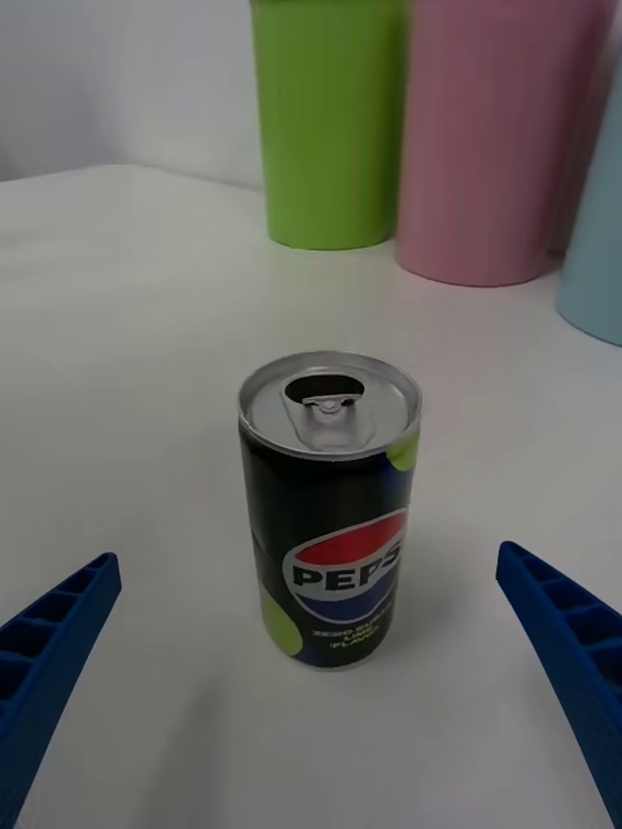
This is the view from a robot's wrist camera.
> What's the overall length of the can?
Probably 0.112 m.
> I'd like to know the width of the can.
0.048 m, roughly.
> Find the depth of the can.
The can sits about 0.134 m away.
